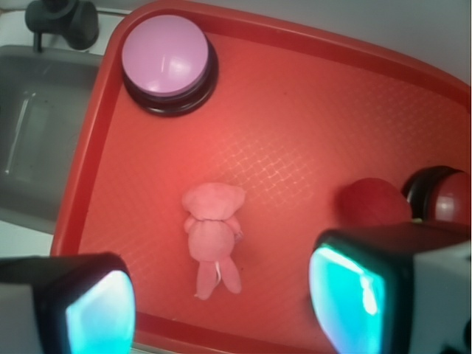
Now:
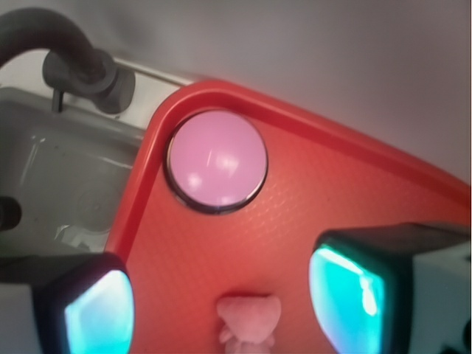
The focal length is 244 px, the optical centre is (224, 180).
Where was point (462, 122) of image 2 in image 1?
out of view
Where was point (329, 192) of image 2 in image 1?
[284, 87]
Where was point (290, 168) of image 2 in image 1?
[243, 69]
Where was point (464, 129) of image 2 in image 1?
out of view
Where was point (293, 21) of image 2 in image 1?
out of view
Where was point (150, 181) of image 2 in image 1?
[114, 94]
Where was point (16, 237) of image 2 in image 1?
[15, 184]
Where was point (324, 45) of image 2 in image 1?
out of view
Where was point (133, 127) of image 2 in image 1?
[99, 56]
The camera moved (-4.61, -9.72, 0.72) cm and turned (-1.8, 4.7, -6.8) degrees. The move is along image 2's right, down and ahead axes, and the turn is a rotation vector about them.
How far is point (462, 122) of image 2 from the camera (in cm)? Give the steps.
Match in image 1: out of view, so can't triangulate
Estimated depth ≈ 15.1 cm
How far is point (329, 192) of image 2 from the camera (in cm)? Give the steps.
Match in image 1: (284, 87)
Lens distortion: small
Corrected for the turn = (284, 87) rotated by (1.8, -4.7, 6.8) degrees = (275, 87)
Shift in y = 87 - 192 = -105 px
Pixels from centre = 87 - 180 = -93 px
Depth = (focal length * move down - pixels from centre * move ahead) / shift = (244 * (-9.72) - (-93) * 0.72) / (-105) = (-2371.68 - (-66.96)) / (-105) = -2304.72 / (-105) = 21.9 cm
